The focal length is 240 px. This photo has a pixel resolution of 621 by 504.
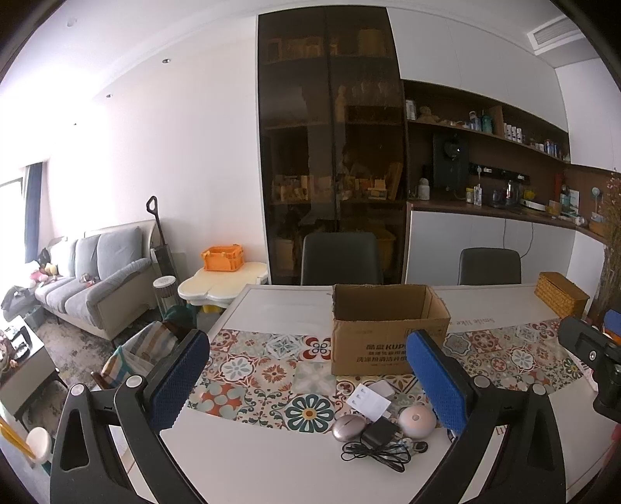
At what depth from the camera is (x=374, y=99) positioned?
109.9 cm

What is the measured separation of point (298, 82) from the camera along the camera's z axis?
1.089 metres

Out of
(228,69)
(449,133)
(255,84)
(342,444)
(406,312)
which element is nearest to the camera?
(342,444)

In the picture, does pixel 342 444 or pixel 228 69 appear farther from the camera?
pixel 228 69

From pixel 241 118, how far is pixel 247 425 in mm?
1897

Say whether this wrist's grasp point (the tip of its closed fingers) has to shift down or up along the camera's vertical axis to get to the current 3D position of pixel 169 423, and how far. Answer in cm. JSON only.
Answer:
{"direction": "down", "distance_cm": 2.3}

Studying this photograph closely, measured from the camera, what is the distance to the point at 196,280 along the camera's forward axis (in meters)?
1.590

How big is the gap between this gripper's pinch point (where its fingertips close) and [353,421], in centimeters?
32.3

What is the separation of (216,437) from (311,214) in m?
1.272

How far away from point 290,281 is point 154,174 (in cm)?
164.7

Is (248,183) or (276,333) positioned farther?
(248,183)

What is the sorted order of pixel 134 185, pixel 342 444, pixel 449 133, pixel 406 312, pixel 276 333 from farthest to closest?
pixel 134 185 → pixel 449 133 → pixel 276 333 → pixel 406 312 → pixel 342 444

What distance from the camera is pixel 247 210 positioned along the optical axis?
1.791 m

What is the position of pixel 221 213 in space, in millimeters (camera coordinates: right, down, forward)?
(-701, -409, 1828)

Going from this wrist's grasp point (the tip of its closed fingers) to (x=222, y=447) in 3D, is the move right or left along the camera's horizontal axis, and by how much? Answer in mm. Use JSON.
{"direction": "left", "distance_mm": 149}

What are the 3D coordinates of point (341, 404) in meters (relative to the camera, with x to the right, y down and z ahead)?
(0.066, 0.275, 0.404)

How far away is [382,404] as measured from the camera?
1.185 ft

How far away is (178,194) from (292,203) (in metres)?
1.158

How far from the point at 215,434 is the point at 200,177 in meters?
1.893

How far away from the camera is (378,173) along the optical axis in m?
1.281

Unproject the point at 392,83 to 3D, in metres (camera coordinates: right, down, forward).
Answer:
(0.494, -1.055, 1.040)

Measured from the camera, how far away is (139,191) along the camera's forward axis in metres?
1.864

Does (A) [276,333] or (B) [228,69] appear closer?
(A) [276,333]

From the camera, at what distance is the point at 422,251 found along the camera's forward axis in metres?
1.234

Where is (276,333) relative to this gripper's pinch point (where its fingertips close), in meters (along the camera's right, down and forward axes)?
(-0.085, 0.157, 0.504)

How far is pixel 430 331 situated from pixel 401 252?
105.5cm

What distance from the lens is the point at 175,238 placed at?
1.969m
